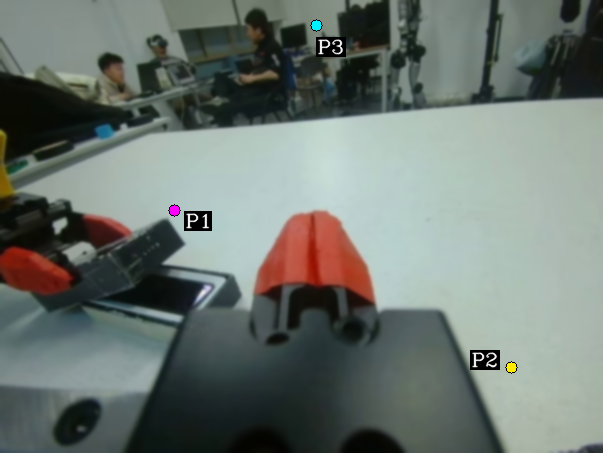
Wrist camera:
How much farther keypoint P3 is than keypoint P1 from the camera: 2.971 m.
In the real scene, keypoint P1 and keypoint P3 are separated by 3.933 m, point to point.
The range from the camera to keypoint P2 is 0.134 m.
